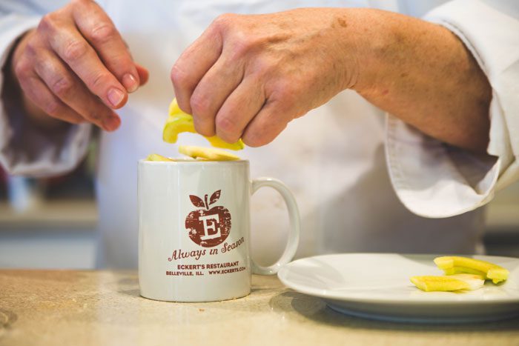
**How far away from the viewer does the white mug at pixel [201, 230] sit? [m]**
Around 0.677 metres

